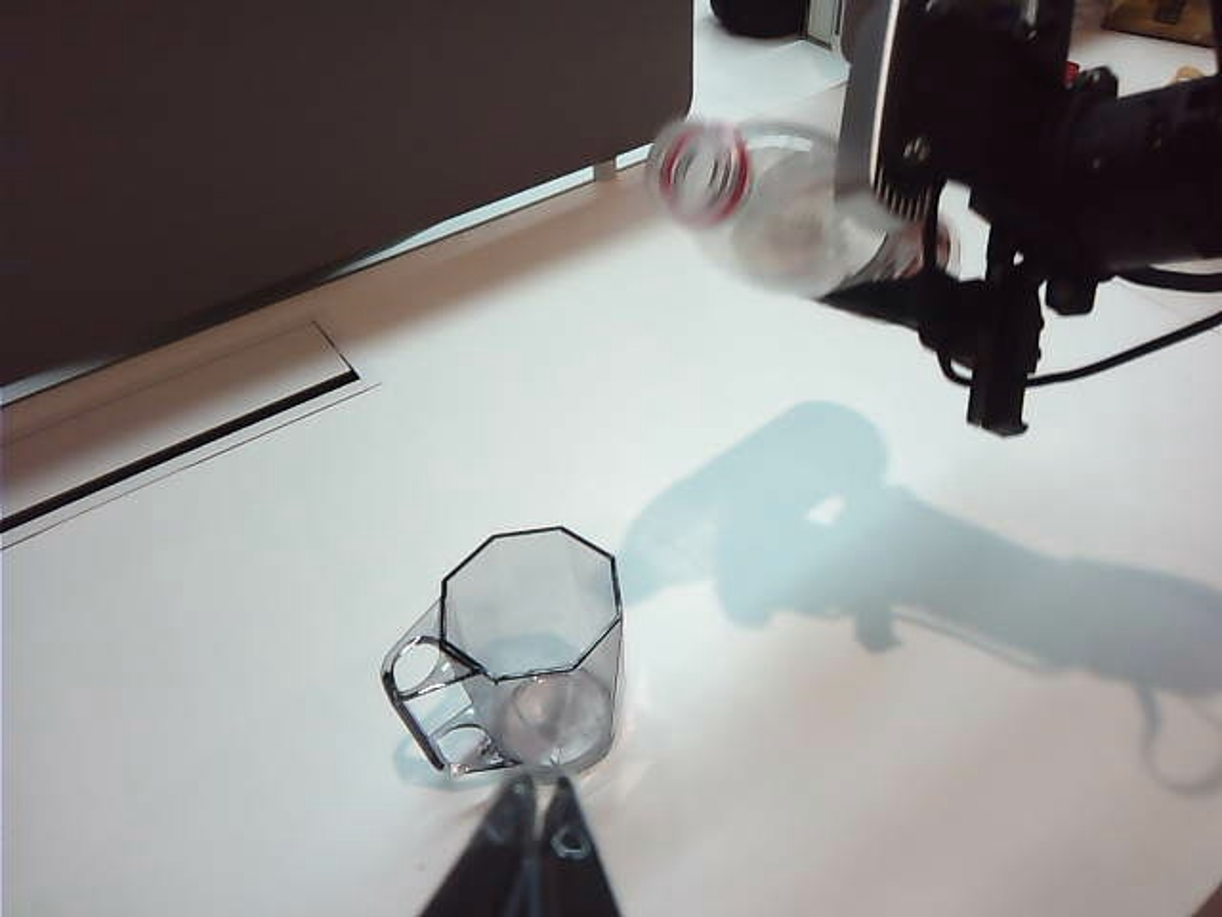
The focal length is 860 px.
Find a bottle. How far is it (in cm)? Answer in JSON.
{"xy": [749, 186], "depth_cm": 28.9}
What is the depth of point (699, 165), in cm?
28.7
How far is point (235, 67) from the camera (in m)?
0.59
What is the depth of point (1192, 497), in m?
0.52
